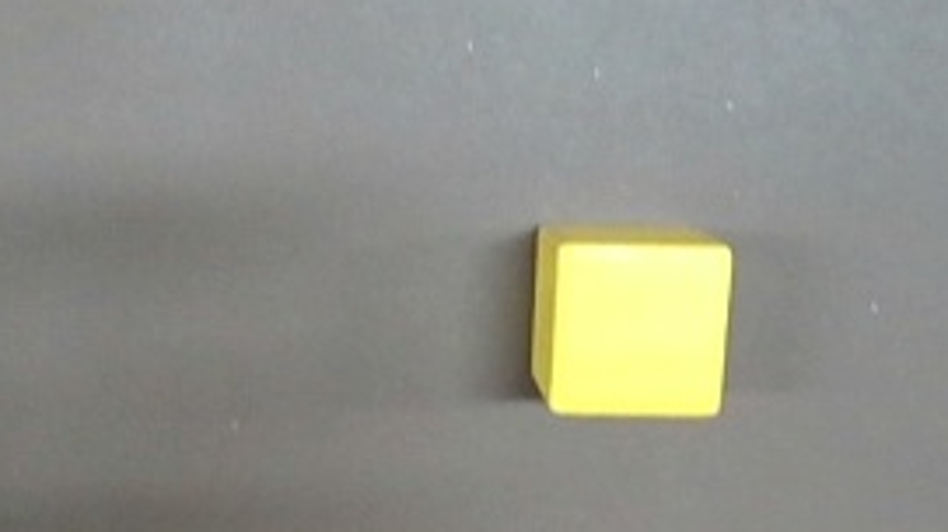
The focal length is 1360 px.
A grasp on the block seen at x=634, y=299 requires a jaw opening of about 0.053 meters.
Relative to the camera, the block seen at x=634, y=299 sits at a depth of 0.382 meters.
